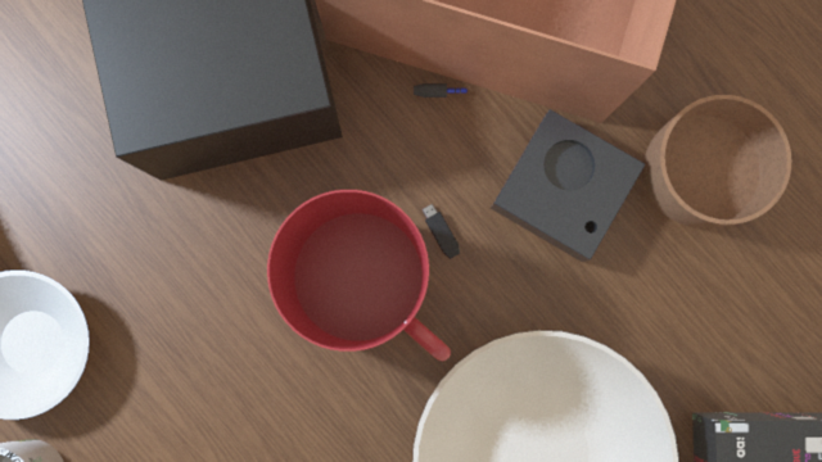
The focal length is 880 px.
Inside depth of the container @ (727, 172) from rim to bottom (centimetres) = 4.0
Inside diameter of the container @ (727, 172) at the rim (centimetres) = 7.7
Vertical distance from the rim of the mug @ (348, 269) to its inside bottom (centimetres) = 10.3
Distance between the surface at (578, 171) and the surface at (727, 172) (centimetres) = 10.4
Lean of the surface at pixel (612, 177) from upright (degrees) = 90
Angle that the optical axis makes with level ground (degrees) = 85
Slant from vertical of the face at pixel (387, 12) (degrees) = 0
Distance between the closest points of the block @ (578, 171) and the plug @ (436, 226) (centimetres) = 3.1
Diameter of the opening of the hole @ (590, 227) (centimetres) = 0.8
